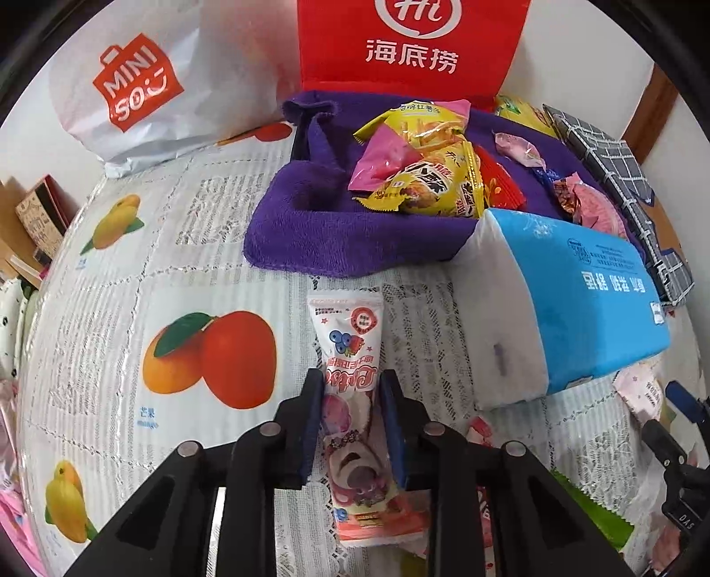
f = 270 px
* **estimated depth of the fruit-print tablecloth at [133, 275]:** 14.6 centimeters.
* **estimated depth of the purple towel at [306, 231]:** 12.6 centimeters.
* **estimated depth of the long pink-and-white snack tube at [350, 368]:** 10.5 centimeters.
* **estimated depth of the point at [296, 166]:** 14.2 centimeters.
